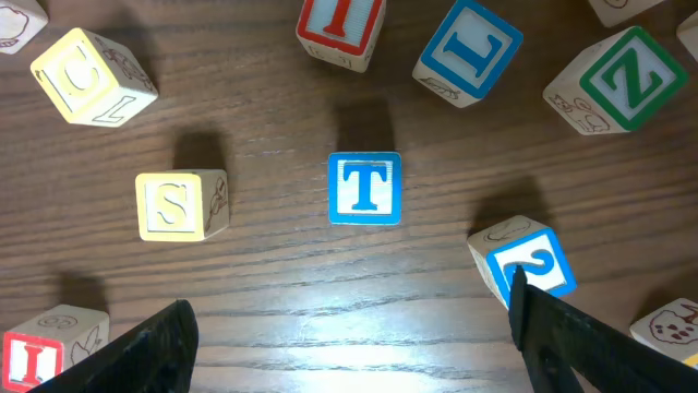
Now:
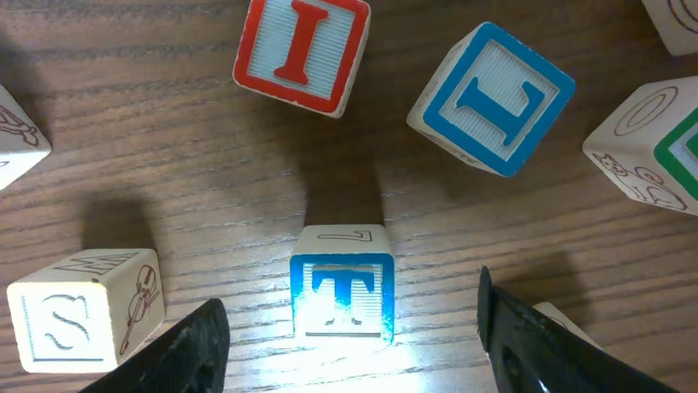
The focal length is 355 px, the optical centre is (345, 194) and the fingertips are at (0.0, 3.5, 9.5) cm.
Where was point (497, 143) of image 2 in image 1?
[471, 76]
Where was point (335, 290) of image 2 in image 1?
[359, 181]
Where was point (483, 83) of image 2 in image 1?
[461, 36]
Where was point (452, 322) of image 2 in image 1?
[446, 230]
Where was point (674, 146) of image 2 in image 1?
[593, 79]
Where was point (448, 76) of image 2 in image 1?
[437, 32]
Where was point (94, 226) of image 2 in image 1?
[182, 153]
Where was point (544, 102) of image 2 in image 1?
[502, 48]
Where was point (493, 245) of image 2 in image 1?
[478, 170]
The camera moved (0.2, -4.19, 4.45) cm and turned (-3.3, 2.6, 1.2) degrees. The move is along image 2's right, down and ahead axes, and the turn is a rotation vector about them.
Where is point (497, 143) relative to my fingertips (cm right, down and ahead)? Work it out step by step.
Match in image 1: (471, 76)
Lens distortion: small
Without the rotation = (471, 76) rotated by (3.3, -2.6, -1.2) degrees = (453, 52)
Parallax in y = 52 - 143 = -91 px
Pixels from centre = 52 - 194 = -142 px
Depth = (focal length * move down - pixels from centre * move ahead) / parallax = (355 * (-4.19) - (-142) * 4.45) / (-91) = (-1487.45 - (-631.9)) / (-91) = -855.55 / (-91) = 9.4 cm
Right of the camera = (x - centre x) * depth / focal length = (497 - 345) * 9.4 / 355 = 4.0 cm
Down from the camera = (y - centre y) * depth / focal length = (143 - 194) * 9.4 / 355 = -1.4 cm
From the fingertips = (right, down, depth) - fingertips = (4.0, -1.4, 9.4) - (0.0, 3.5, 9.5) = (4.0, -4.9, -0.1) cm
Would the fingertips close on that exact spot? no
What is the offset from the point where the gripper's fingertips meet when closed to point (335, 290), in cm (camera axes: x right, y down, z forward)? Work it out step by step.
Match in image 1: (359, 181)
Lens distortion: small
Without the rotation = (359, 181) rotated by (3.3, -2.6, -1.2) degrees = (342, 160)
Parallax in y = 160 - 290 = -130 px
Pixels from centre = 160 - 194 = -34 px
Depth = (focal length * move down - pixels from centre * move ahead) / parallax = (355 * (-4.19) - (-34) * 4.45) / (-130) = (-1487.45 - (-151.3)) / (-130) = -1336.15 / (-130) = 10.3 cm
Right of the camera = (x - centre x) * depth / focal length = (335 - 345) * 10.3 / 355 = -0.3 cm
Down from the camera = (y - centre y) * depth / focal length = (290 - 194) * 10.3 / 355 = 2.8 cm
From the fingertips = (right, down, depth) - fingertips = (-0.3, 2.8, 10.3) - (0.0, 3.5, 9.5) = (-0.3, -0.7, 0.8) cm
Would the fingertips close on that exact spot? maybe
